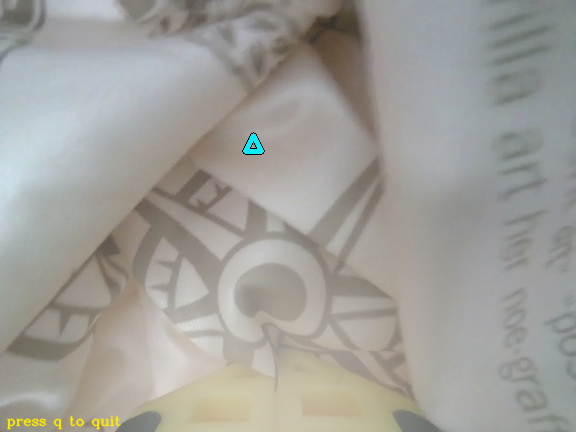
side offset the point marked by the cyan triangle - 4 millimetres to the left
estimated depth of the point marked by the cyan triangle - 62 millimetres
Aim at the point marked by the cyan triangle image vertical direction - up
